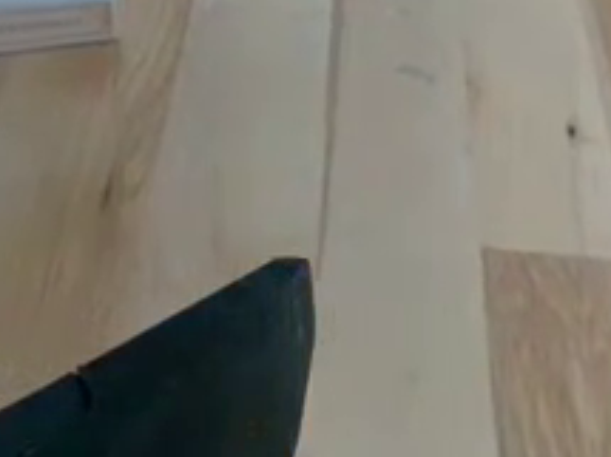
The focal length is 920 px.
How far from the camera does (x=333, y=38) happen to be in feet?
0.970

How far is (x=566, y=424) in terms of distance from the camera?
0.721 feet

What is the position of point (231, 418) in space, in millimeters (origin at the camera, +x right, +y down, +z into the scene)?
(-6, 16, 85)

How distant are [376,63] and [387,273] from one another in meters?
0.080

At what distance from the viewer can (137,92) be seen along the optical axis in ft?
0.895

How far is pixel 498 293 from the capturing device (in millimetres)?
241

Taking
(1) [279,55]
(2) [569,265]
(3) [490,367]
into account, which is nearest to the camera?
(3) [490,367]

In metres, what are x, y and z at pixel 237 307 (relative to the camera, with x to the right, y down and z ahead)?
(-0.006, 0.008, 0.093)

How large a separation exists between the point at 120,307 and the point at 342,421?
5.8 centimetres

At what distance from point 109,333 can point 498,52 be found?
155 mm

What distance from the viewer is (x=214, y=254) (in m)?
0.242

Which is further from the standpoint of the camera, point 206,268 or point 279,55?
point 279,55

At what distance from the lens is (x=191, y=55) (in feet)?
0.932

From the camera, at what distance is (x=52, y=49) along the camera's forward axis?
28.0cm

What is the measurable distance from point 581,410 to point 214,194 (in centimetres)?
11.0

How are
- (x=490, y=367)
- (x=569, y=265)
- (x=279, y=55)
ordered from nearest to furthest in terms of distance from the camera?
(x=490, y=367) → (x=569, y=265) → (x=279, y=55)

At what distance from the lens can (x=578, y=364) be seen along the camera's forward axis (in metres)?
0.230

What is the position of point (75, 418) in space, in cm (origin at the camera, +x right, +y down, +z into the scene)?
(-1.6, 1.4, 7.3)

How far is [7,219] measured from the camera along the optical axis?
0.794 feet

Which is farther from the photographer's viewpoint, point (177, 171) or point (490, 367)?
point (177, 171)

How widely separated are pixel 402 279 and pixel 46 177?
0.094 m
